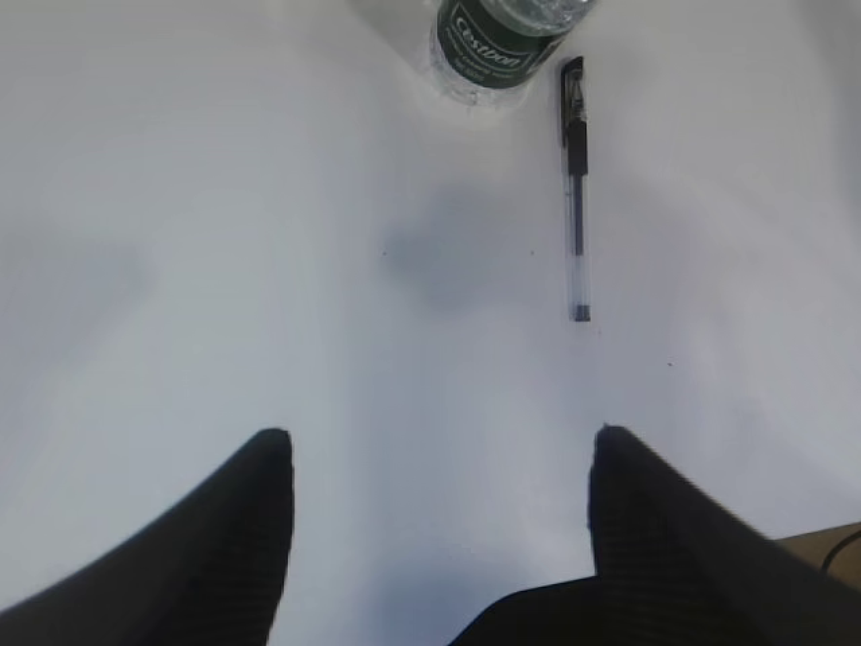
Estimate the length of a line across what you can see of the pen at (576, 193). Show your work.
Actual span ~ 14.9 cm
Edge pixels: (571, 61), (581, 321)
Span in the image = sqrt((581 - 571)**2 + (321 - 61)**2) = 260 px
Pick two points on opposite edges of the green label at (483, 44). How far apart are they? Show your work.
Actual span ~ 5.3 cm
Edge pixels: (437, 25), (537, 66)
Span in the image = sqrt((537 - 437)**2 + (66 - 25)**2) = 108 px
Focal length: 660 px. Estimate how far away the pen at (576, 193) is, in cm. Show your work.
Depth = focal length * actual span / span in the image = 660 * 14.9 / 260 = 37.8 cm
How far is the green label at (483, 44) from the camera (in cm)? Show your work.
Depth = focal length * actual span / span in the image = 660 * 5.3 / 108 = 32.4 cm
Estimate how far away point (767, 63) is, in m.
0.42
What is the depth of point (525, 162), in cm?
37.3
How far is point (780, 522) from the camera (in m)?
0.39
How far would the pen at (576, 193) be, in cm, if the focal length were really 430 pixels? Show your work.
Depth = focal length * actual span / span in the image = 430 * 14.9 / 260 = 24.6 cm
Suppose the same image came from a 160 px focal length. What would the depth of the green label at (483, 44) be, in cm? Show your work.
Depth = focal length * actual span / span in the image = 160 * 5.3 / 108 = 7.9 cm
